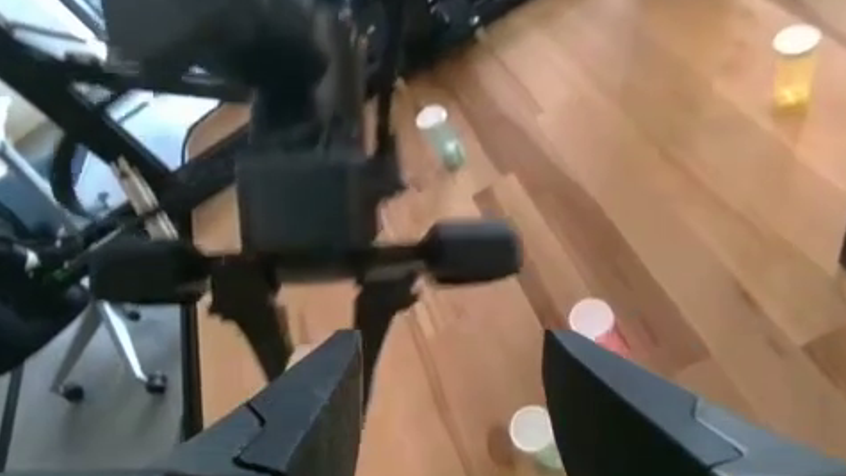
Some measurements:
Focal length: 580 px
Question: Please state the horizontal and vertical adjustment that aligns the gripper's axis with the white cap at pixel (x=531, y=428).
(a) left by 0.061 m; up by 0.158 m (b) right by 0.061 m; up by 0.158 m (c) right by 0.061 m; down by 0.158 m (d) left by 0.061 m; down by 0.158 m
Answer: c

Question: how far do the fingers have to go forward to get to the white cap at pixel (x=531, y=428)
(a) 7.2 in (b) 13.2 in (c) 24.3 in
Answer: a

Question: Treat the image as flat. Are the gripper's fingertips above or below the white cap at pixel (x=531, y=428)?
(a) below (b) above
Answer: b

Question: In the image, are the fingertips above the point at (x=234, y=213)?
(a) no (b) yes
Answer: a

